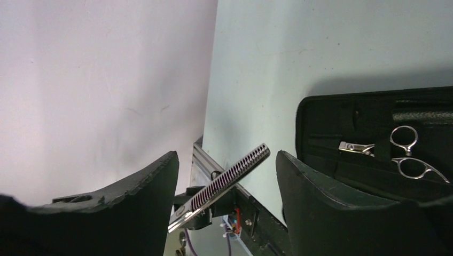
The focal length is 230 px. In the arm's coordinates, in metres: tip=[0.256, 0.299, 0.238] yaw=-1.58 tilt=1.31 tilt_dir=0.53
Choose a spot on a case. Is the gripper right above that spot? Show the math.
Case: pixel (356, 118)
Going straight down, the gripper lands at: (398, 153)
Offset right in the picture ≈ -0.044 m
Offset up in the picture ≈ 0.043 m
Picture right, in the arm's axes = (cos(yaw), sin(yaw)) = (cos(-1.58), sin(-1.58)) = (-0.009, -1.000)
Picture up, in the arm's axes = (-sin(yaw), cos(yaw)) = (1.000, -0.009)
Move = offset right × picture right + offset up × picture up = -0.044 × (-0.009, -1.000) + 0.043 × (1.000, -0.009) = (0.043, 0.044) m
Target = tip + move = (0.256, 0.299) + (0.043, 0.044) = (0.299, 0.343) m
Length of the move = √(0.043² + 0.044²) = 0.062 m
Lined up (within 0.02 m)? 0.062 ≥ 0.02, so no
